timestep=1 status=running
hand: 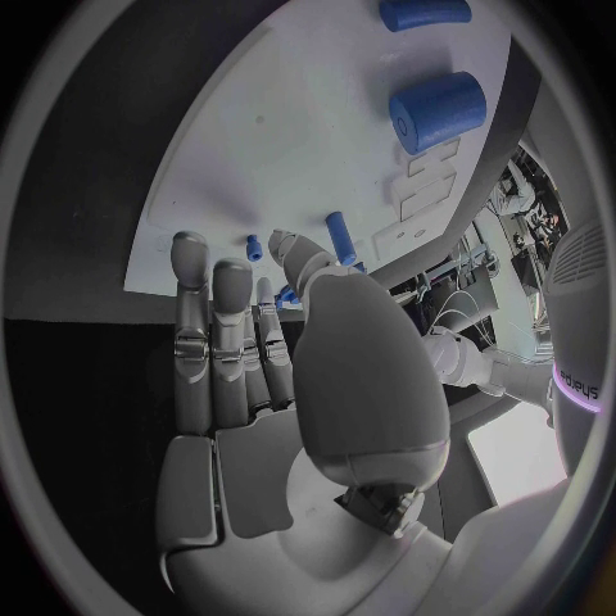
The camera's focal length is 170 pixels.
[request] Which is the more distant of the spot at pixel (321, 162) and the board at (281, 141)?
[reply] the spot at pixel (321, 162)
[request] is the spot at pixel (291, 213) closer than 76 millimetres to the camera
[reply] no
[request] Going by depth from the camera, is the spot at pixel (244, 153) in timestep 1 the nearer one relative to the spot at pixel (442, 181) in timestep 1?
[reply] yes
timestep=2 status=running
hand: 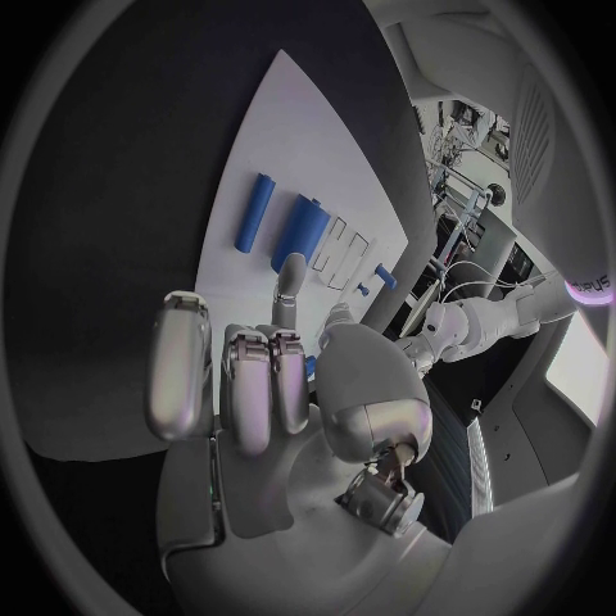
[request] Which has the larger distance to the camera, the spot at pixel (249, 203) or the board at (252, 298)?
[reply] the board at (252, 298)
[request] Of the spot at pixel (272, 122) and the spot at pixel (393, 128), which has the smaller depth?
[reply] the spot at pixel (272, 122)
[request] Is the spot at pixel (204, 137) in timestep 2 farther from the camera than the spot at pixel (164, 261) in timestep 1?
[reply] no
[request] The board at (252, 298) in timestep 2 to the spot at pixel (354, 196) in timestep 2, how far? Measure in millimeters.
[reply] about 153 millimetres
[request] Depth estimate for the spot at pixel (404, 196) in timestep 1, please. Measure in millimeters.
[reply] about 132 millimetres
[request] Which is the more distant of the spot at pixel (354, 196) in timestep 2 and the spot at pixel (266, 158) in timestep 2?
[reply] the spot at pixel (354, 196) in timestep 2
